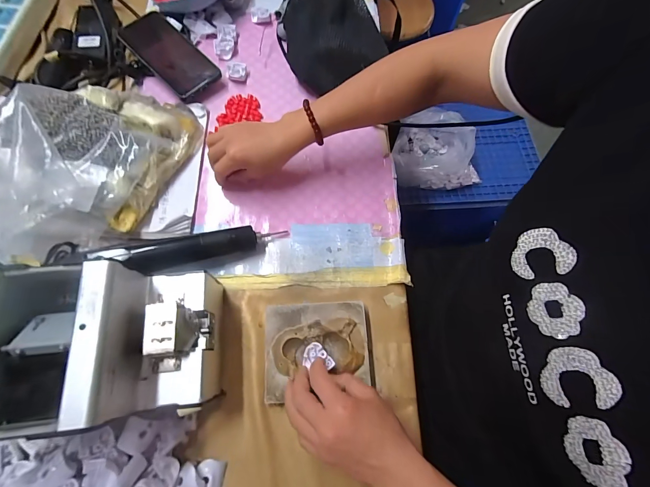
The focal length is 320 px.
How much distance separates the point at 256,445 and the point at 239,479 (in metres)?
0.033

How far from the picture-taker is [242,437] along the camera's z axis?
0.363 metres

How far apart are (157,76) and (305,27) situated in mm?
249

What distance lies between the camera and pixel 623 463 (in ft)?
0.529

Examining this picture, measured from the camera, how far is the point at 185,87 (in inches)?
19.81

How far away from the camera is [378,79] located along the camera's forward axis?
0.351 m

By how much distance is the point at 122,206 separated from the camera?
39.9 cm

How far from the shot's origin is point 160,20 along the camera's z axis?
20.94 inches

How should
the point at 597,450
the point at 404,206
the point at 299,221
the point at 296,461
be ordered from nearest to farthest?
the point at 597,450, the point at 296,461, the point at 299,221, the point at 404,206

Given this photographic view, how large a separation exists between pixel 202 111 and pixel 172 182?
12.5 centimetres

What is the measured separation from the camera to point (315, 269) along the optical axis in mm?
418

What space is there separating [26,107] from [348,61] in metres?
0.395

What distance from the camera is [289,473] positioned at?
0.356 m

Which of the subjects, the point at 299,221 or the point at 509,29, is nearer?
the point at 509,29

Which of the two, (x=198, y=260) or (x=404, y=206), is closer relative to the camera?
(x=198, y=260)

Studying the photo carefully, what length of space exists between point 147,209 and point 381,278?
12.48 inches

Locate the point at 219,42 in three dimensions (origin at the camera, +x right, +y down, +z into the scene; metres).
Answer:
(-0.177, -0.337, 0.534)

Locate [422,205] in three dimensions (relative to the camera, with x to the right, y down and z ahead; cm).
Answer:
(27.1, -10.8, 88.3)

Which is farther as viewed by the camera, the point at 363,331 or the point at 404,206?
the point at 404,206

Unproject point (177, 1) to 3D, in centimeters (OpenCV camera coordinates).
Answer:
(-24.1, -39.9, 52.5)

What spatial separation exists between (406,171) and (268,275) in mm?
518

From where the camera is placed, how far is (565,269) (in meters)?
0.196

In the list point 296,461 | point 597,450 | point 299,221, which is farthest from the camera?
point 299,221
